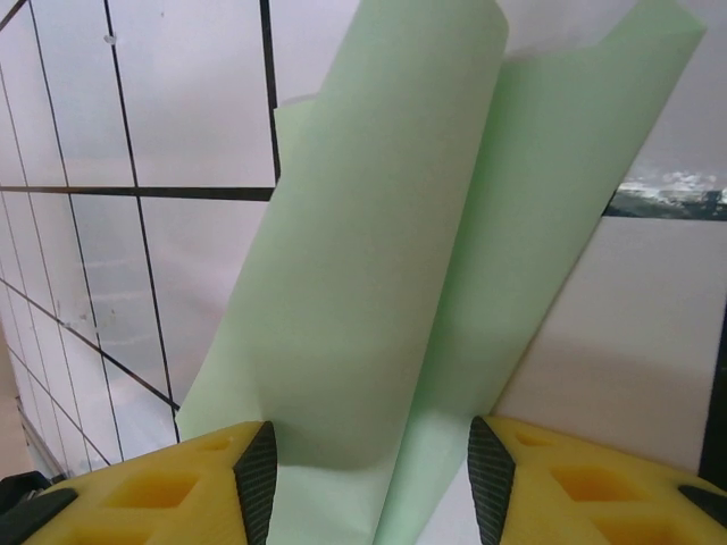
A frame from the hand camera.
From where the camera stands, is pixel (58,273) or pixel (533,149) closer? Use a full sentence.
Out of pixel (58,273) and pixel (533,149), closest to the camera is pixel (533,149).

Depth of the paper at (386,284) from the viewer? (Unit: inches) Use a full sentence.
The z-distance from the camera to the paper at (386,284) is 3.3 in.

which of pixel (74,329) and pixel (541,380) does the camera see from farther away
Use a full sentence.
Seen from the camera, of pixel (74,329) and pixel (541,380) the further one is pixel (74,329).

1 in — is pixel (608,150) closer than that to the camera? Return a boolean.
false

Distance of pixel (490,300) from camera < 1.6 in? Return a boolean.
false

